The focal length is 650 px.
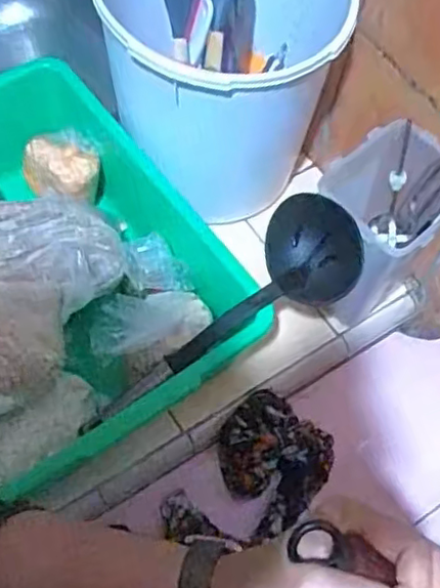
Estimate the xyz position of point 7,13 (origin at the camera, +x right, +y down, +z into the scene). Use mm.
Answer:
(-359, -469, 1123)

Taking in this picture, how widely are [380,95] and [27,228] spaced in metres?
0.392

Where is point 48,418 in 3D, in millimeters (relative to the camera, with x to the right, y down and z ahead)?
(-152, 111, 565)

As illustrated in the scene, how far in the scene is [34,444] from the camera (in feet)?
1.833

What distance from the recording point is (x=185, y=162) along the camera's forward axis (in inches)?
28.85

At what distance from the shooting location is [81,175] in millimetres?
686

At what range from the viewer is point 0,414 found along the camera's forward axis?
52.7cm

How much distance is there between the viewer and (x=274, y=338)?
0.697 m

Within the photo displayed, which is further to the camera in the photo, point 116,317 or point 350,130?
point 350,130

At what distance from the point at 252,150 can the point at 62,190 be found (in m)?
0.211

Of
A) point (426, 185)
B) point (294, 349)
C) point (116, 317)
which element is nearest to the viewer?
point (116, 317)

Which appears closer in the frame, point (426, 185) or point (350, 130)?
point (426, 185)

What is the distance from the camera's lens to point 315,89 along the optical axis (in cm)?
67.4

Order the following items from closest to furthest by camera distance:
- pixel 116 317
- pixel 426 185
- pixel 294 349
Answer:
pixel 116 317 → pixel 426 185 → pixel 294 349

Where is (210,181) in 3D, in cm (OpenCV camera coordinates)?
(-1.1, -12.6, 75.0)

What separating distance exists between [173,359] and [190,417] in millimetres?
100

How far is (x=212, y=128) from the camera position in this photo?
0.698 metres

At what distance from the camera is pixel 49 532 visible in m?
0.364

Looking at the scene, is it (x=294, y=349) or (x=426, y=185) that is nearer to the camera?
(x=426, y=185)

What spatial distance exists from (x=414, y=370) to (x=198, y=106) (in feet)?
1.231

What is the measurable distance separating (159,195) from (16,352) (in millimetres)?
206

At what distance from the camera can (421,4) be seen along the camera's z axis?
0.581 m

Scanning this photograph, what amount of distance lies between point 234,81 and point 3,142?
0.307 metres
